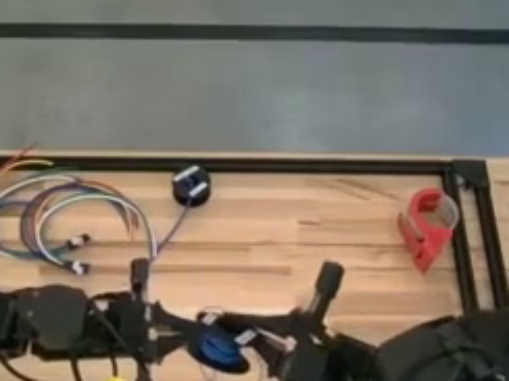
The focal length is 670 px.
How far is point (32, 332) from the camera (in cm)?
76.1
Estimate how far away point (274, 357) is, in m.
0.64
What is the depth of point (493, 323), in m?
0.63
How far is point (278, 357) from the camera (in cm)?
63.4
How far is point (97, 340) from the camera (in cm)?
78.6
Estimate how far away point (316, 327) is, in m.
0.65
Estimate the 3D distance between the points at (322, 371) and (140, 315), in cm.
25.4
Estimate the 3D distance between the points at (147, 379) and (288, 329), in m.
0.22
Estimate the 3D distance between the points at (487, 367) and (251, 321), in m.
0.22
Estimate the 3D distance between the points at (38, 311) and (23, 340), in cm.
5.9
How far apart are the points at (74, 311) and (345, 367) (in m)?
0.29
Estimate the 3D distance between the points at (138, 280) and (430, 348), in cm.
38.0
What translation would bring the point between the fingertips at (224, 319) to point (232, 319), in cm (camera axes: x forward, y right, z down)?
-0.9, 0.8, -0.1
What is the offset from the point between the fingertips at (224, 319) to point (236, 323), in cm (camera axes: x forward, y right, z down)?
-1.1, 1.2, 0.3
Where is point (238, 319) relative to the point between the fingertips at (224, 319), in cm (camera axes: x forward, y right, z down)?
-1.1, 1.4, -0.1
